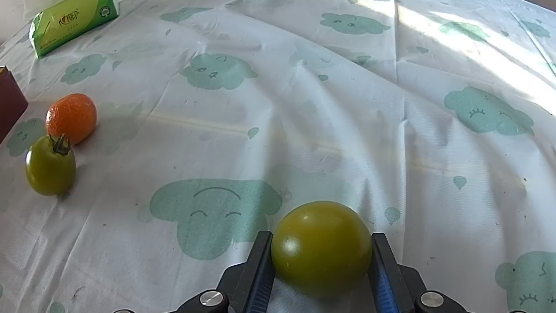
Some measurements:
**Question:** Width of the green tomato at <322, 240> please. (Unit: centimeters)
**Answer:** 3.4cm

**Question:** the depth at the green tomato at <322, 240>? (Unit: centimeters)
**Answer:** 9.6cm

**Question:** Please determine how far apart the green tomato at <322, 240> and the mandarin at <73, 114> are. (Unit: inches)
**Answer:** 7.0in

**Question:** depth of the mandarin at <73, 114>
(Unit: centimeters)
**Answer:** 14.9cm

